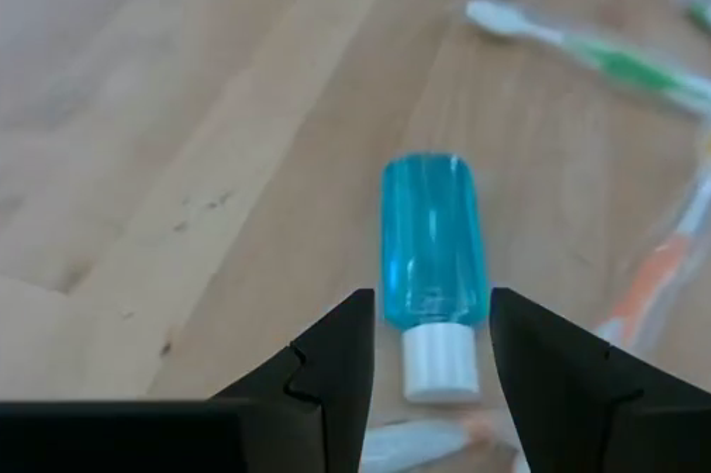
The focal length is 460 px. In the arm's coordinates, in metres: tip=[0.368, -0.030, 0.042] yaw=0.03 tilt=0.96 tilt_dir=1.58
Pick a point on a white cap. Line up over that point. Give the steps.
White cap: at (438, 344)
Where the gripper would land: (420, 346)
Gap right in the picture ≈ 0.006 m
Gap up in the picture ≈ 0.001 m
Picture right, in the arm's axes = (cos(yaw), sin(yaw)) = (cos(0.03), sin(0.03)) = (1.000, 0.030)
Picture up, in the arm's axes = (-sin(yaw), cos(yaw)) = (-0.030, 1.000)
Move = gap right · picture right + gap up · picture up = 0.006 · (1.000, 0.030) + 0.001 · (-0.030, 1.000) = (0.006, 0.001) m
Goal = tip + move = (0.368, -0.030) + (0.006, 0.001) = (0.374, -0.029) m
Length of the move = √(0.006² + 0.001²) = 0.006 m
Lined up to begin with (within 0.02 m)? 0.006 < 0.02, so yes
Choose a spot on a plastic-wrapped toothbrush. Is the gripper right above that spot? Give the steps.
Plastic-wrapped toothbrush: at (704, 95)
Where the gripper would land: (420, 346)
Gap right in the picture ≈ 0.145 m
Gap up in the picture ≈ 0.131 m
Picture right, in the arm's axes = (cos(yaw), sin(yaw)) = (cos(0.03), sin(0.03)) = (1.000, 0.030)
Picture up, in the arm's axes = (-sin(yaw), cos(yaw)) = (-0.030, 1.000)
Move = gap right · picture right + gap up · picture up = 0.145 · (1.000, 0.030) + 0.131 · (-0.030, 1.000) = (0.141, 0.135) m
Goal = tip + move = (0.368, -0.030) + (0.141, 0.135) = (0.509, 0.105) m
Length of the move = √(0.141² + 0.135²) = 0.195 m
Lined up (within 0.02 m)? 0.195 ≥ 0.02, so no
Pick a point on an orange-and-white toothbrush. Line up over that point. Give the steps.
Orange-and-white toothbrush: at (630, 330)
Where the gripper would land: (420, 346)
Gap right in the picture ≈ 0.070 m
Gap up in the picture ≈ 0.010 m
Picture right, in the arm's axes = (cos(yaw), sin(yaw)) = (cos(0.03), sin(0.03)) = (1.000, 0.030)
Picture up, in the arm's axes = (-sin(yaw), cos(yaw)) = (-0.030, 1.000)
Move = gap right · picture right + gap up · picture up = 0.070 · (1.000, 0.030) + 0.010 · (-0.030, 1.000) = (0.070, 0.012) m
Goal = tip + move = (0.368, -0.030) + (0.070, 0.012) = (0.438, -0.018) m
Length of the move = √(0.070² + 0.012²) = 0.071 m
Lined up to begin with (within 0.02 m)? 0.071 ≥ 0.02, so no
